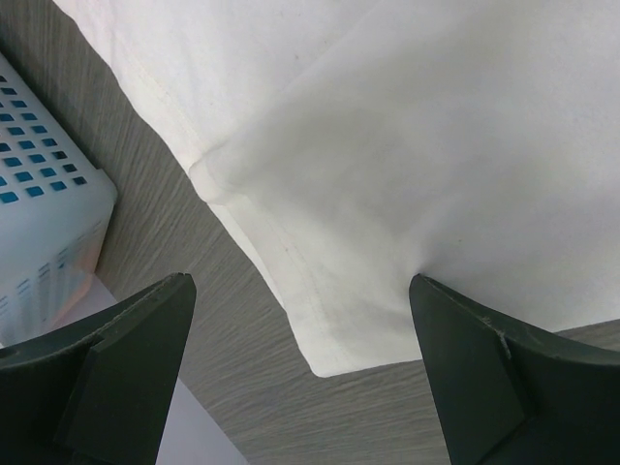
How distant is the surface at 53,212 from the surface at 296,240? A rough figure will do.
The surface at 53,212 lies at a distance from the surface at 296,240 of about 0.15 m.
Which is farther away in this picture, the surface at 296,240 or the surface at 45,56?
In this photo, of the surface at 296,240 and the surface at 45,56, the more distant one is the surface at 45,56.
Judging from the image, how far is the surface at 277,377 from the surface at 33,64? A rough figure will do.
The real-world distance between the surface at 277,377 and the surface at 33,64 is approximately 0.27 m.
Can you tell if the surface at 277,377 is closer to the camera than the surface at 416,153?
Nope.
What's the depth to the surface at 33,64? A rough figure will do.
From the look of it, the surface at 33,64 is 0.25 m from the camera.
